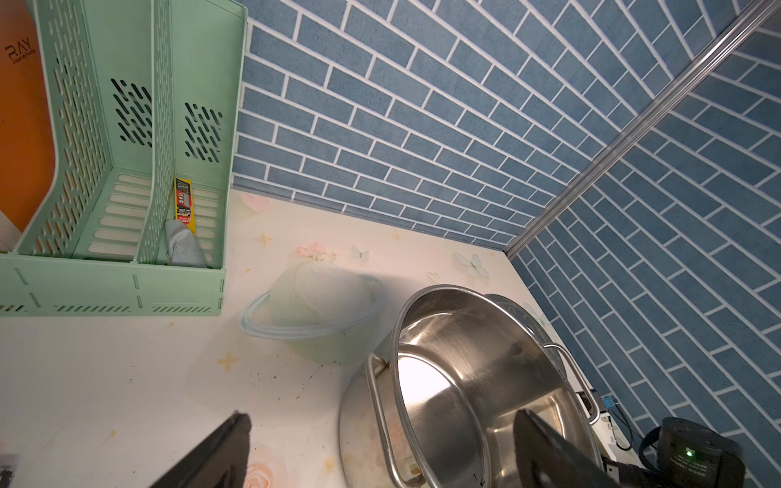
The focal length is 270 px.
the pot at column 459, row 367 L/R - Right.
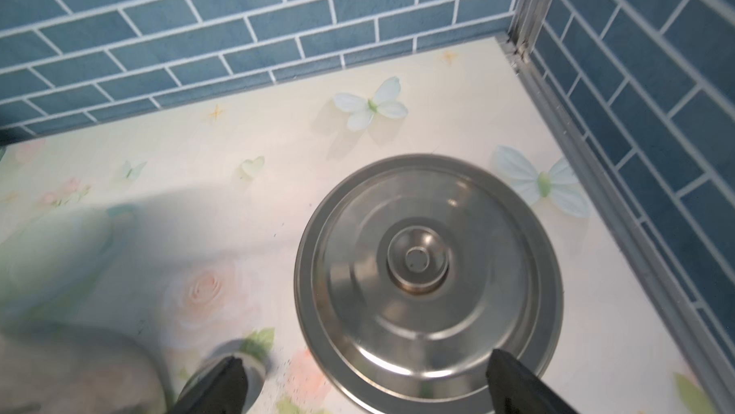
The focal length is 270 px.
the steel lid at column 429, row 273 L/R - Right.
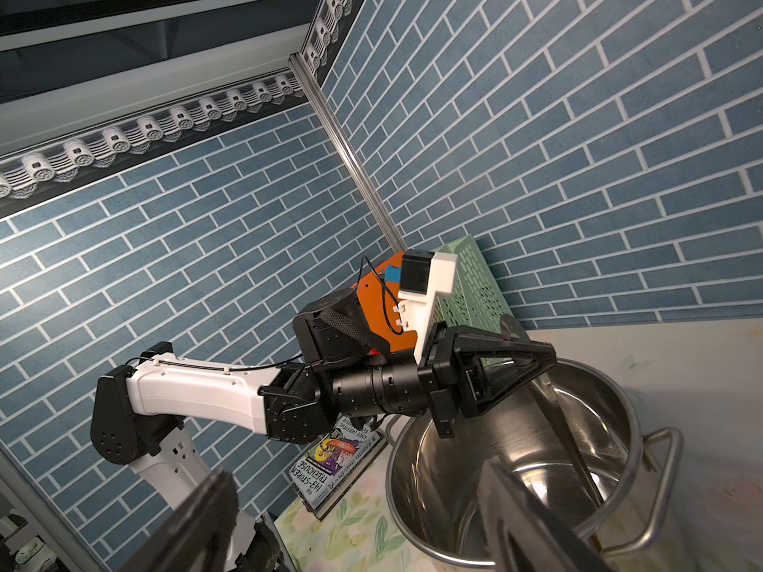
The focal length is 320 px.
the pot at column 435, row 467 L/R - Right.
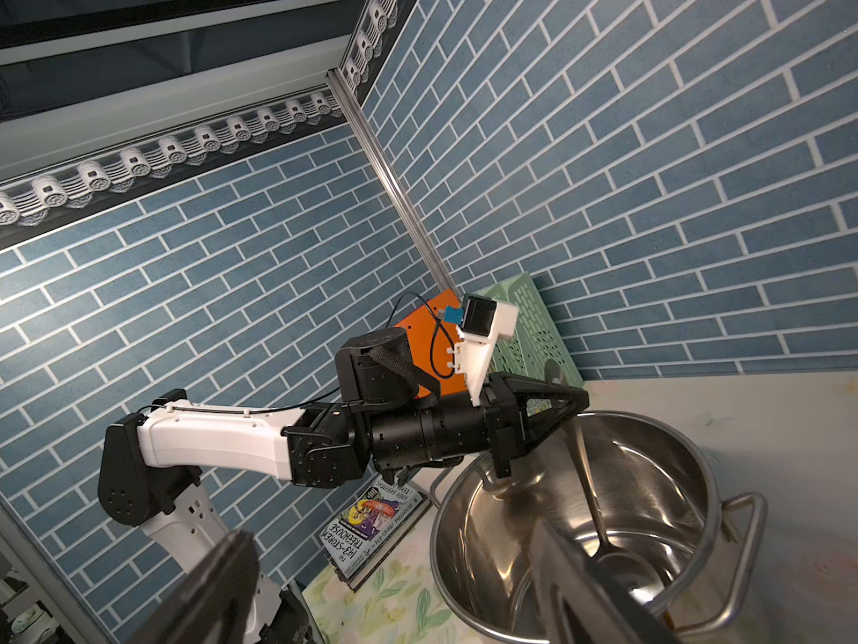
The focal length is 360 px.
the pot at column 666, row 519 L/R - Right.
